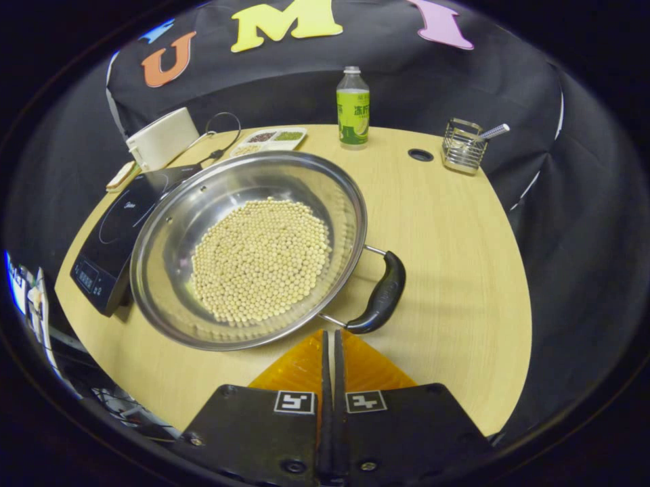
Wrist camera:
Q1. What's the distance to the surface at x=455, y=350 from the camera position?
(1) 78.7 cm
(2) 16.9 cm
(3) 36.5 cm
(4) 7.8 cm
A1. 2

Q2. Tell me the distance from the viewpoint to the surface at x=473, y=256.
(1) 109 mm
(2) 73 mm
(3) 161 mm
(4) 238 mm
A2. 4

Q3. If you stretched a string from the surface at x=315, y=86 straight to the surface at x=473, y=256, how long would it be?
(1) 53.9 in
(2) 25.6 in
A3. 2

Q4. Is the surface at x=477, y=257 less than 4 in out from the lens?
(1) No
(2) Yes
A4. 1

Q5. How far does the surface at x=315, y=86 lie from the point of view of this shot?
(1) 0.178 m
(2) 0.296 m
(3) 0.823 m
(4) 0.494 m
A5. 4

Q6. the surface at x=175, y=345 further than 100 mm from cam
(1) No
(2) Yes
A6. 2

